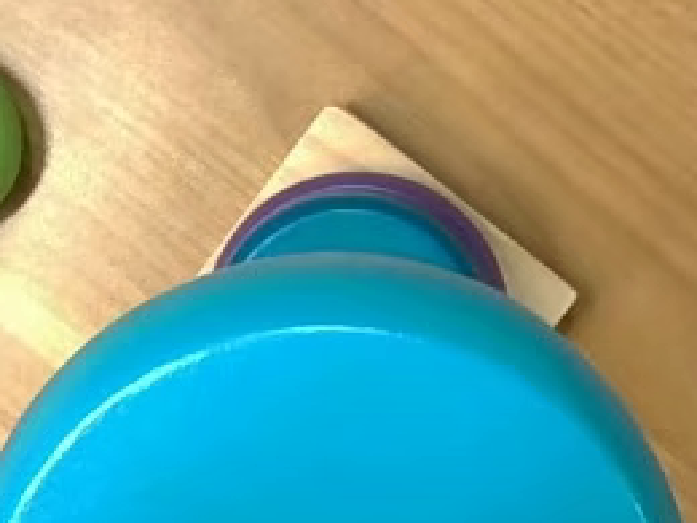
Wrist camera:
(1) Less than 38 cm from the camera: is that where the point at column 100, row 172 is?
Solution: yes
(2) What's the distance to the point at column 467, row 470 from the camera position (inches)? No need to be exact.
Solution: Close to 3 in.
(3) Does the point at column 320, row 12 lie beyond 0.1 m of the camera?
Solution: yes
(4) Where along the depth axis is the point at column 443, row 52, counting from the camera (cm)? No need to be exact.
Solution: 29 cm.
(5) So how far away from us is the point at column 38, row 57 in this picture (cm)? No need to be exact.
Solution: Somewhere near 30 cm.
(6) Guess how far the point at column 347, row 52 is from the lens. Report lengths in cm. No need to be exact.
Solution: About 29 cm from the camera.
